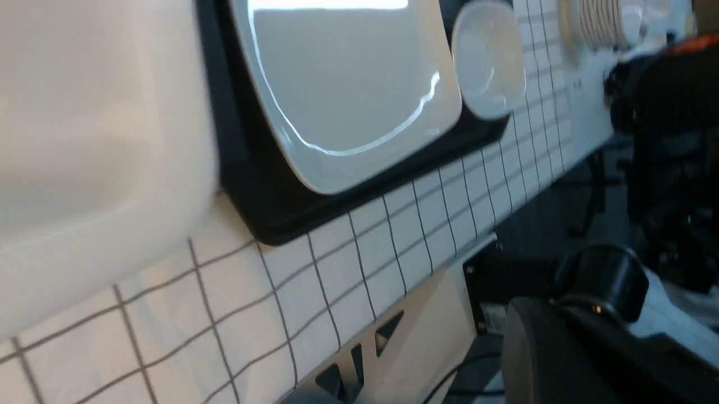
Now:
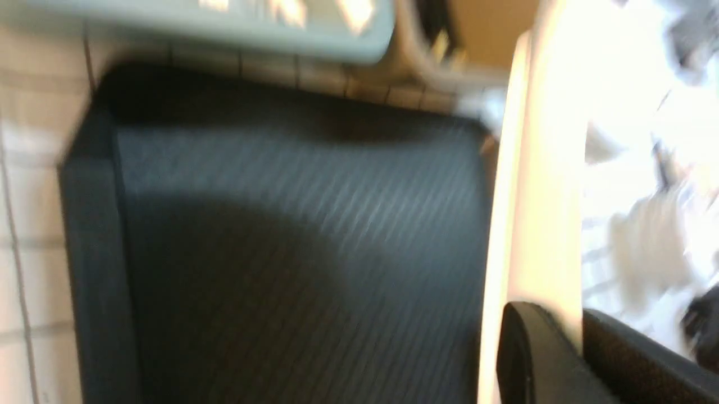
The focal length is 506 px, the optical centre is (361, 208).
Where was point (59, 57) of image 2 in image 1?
out of view
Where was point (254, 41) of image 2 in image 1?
out of view
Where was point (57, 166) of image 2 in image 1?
out of view
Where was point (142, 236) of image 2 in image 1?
out of view
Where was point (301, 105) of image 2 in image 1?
out of view
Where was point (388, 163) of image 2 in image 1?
out of view
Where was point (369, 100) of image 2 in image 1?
out of view
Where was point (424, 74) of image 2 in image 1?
out of view
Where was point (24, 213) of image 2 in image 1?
out of view
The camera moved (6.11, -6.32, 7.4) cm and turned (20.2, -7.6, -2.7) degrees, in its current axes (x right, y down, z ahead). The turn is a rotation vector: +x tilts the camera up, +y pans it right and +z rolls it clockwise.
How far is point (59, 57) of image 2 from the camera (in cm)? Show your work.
In image 1: out of view, so can't triangulate
Depth by eye ≈ 27.7 cm
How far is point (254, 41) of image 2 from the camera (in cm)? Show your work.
In image 1: out of view, so can't triangulate
Depth by eye ≈ 26.8 cm
